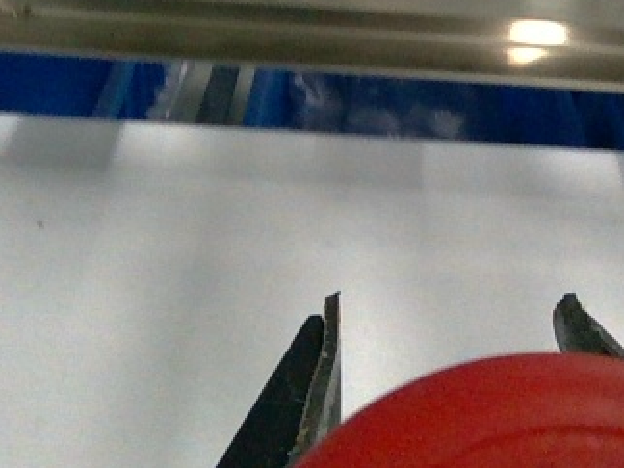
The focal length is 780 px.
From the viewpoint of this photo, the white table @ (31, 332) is 0.347 m away.
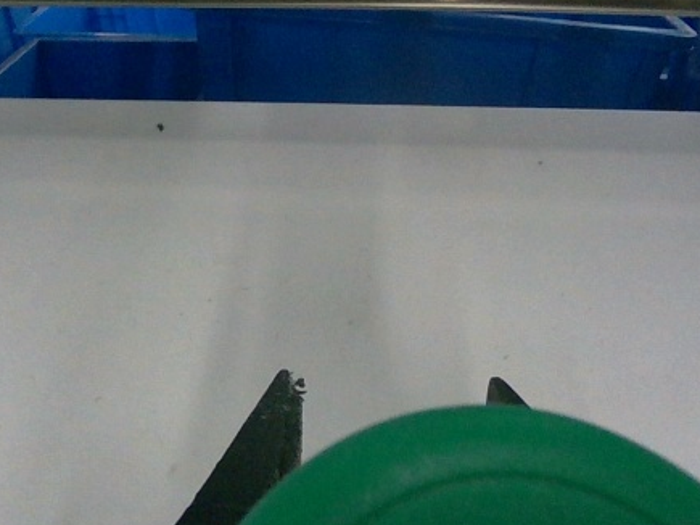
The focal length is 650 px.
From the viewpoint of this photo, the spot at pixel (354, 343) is 0.269 m away.
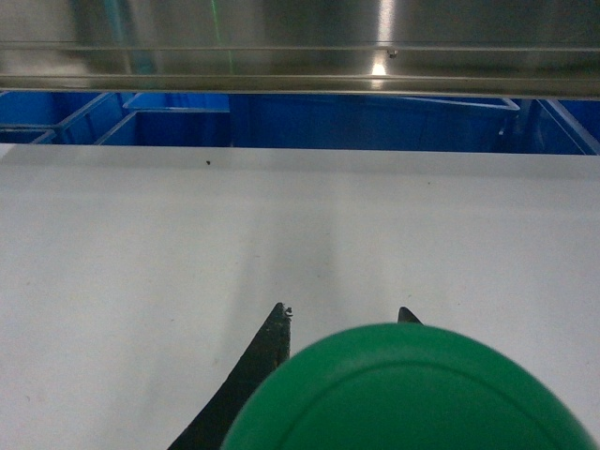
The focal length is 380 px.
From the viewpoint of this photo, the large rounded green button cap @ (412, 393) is 0.059 m away.
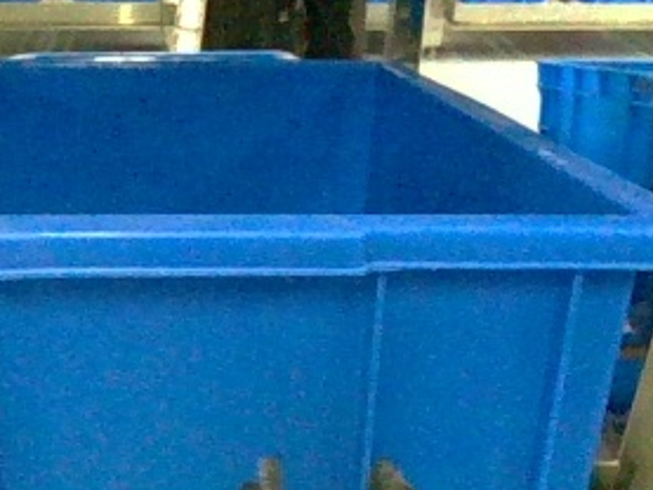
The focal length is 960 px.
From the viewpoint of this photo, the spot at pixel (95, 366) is 0.308 m away.
